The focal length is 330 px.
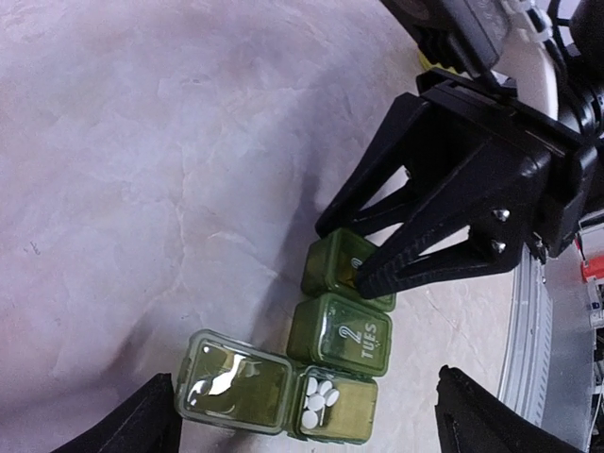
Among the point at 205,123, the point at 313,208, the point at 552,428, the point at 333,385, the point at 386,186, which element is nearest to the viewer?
the point at 333,385

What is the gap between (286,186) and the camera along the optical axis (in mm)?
163

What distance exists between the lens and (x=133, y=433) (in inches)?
2.58

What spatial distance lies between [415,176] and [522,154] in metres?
0.07

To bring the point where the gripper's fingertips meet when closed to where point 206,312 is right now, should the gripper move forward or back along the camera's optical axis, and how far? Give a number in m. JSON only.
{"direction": "forward", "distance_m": 0.027}

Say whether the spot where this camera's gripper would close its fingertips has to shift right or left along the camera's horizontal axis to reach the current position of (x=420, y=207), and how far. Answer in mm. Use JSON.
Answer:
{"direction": "right", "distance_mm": 41}

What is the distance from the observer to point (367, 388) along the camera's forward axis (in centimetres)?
12.3

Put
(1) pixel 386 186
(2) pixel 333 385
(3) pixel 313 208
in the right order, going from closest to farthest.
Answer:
(2) pixel 333 385
(3) pixel 313 208
(1) pixel 386 186

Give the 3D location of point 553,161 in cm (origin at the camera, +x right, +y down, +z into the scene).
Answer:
(9.2, -2.4, 9.7)

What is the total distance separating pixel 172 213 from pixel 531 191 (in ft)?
0.44

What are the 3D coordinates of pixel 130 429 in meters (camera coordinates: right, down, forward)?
(-0.043, 0.050, 0.065)

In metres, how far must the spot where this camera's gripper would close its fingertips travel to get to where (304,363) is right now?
0.03

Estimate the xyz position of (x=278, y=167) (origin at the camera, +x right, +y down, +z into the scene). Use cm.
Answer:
(-1.2, -3.0, 16.4)

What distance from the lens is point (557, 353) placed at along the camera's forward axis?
33.2 cm

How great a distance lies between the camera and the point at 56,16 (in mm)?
113

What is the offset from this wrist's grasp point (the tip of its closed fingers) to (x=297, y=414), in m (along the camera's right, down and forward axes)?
(-0.003, 0.015, 0.010)

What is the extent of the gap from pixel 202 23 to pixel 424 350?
0.24 m

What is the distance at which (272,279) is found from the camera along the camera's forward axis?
14.2 cm

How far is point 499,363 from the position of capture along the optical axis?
0.23 meters

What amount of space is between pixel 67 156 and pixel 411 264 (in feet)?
0.48

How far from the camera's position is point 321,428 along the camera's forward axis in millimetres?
106

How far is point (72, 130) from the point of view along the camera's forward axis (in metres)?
0.11

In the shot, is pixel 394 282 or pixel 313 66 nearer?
pixel 394 282

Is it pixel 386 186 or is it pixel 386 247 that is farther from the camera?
pixel 386 186

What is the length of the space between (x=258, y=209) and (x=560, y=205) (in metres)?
0.13

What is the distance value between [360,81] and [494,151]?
164 mm
